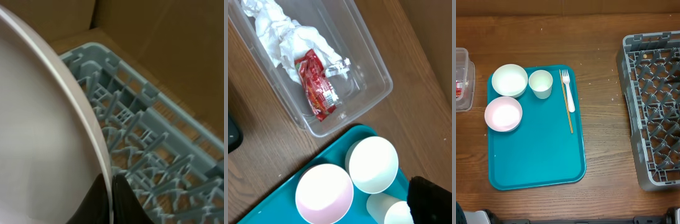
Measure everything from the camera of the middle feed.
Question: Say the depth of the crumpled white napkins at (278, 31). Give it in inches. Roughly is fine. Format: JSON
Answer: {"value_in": 15}

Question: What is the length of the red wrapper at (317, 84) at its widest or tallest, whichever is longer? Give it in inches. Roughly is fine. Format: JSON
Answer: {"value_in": 5}

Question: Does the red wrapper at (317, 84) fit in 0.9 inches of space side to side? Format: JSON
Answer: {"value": false}

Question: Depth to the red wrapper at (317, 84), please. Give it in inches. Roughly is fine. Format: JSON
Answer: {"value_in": 16}

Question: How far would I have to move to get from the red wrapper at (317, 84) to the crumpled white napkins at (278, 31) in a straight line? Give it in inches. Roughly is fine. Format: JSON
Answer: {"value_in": 5}

